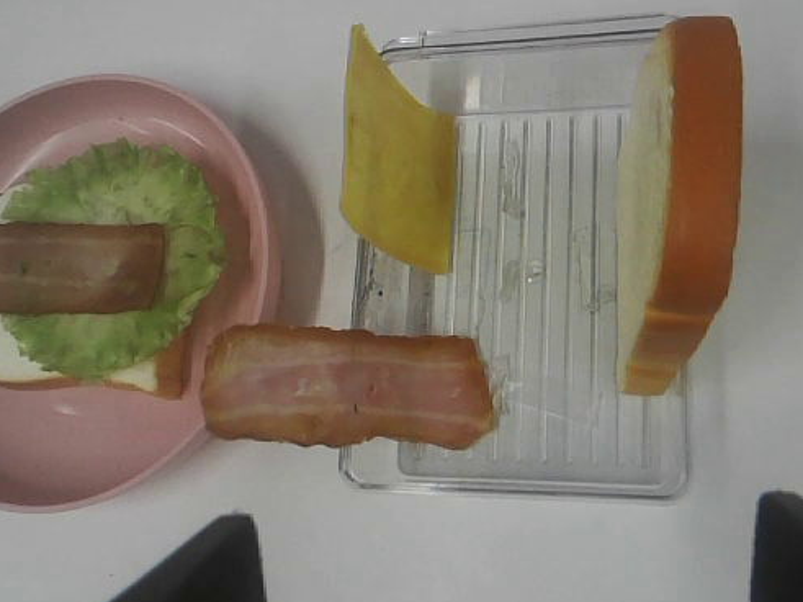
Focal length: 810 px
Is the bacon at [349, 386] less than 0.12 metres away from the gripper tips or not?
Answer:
No
